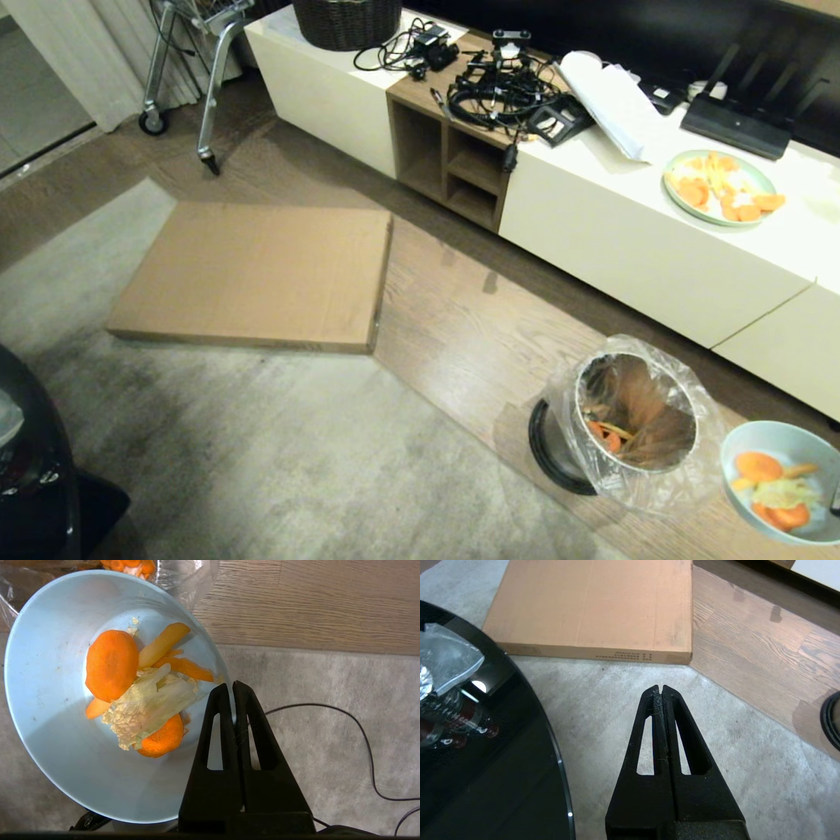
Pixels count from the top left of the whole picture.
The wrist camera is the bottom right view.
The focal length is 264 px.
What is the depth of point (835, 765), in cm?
74.7
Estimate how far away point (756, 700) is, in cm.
83.8
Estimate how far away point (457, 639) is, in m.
0.388
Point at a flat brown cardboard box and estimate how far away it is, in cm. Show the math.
Pixel: (594, 604)
Opposite edges: (488, 611), (692, 612)
Span in pixels = sqrt((692 - 488)**2 + (612 - 611)**2) = 204 px
Actual span ~ 70.1 cm
Distance = focal length * actual span / span in pixels = 264 * 70.1 / 204 = 90.7 cm
